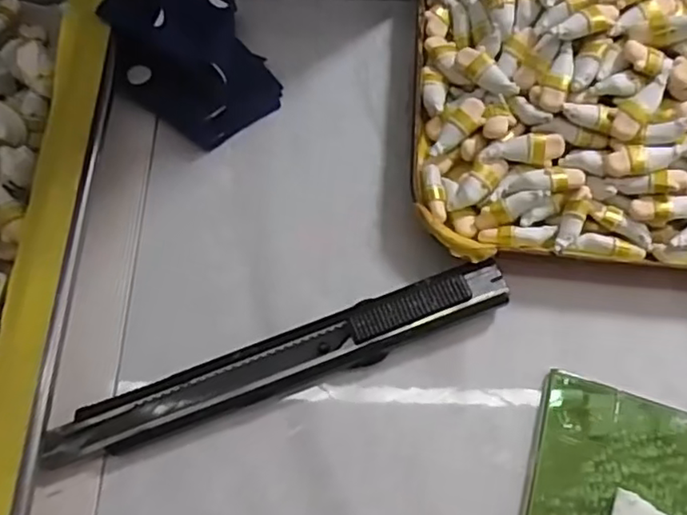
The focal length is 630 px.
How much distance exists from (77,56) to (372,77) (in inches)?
3.66

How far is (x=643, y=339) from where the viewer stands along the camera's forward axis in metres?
0.18

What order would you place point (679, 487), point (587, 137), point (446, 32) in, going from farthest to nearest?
point (446, 32) → point (587, 137) → point (679, 487)

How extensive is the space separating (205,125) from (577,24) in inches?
4.68

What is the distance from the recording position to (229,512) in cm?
17.0

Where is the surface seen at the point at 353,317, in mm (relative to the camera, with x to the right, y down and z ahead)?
(3, 17, 178)

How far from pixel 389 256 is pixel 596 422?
0.08 metres

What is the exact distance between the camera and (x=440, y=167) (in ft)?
0.64

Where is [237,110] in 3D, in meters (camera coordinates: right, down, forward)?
(-0.034, -0.048, 0.207)

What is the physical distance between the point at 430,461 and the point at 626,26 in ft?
0.46

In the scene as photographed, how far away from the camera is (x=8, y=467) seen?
15.6 cm

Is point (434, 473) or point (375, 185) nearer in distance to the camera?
point (434, 473)

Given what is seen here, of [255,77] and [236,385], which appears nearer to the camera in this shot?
[236,385]

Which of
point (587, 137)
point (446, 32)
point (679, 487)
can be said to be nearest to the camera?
point (679, 487)

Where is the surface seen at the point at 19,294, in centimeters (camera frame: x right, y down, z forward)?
(-8.5, 1.0, 17.1)

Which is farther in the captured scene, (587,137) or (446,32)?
(446,32)

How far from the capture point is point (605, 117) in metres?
0.18

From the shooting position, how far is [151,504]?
171 millimetres

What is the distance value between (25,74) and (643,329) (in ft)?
0.66

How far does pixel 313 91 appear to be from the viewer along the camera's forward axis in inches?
8.43

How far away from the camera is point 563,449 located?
0.557 feet

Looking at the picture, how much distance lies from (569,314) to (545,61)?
0.08 meters

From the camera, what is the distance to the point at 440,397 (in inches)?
7.02
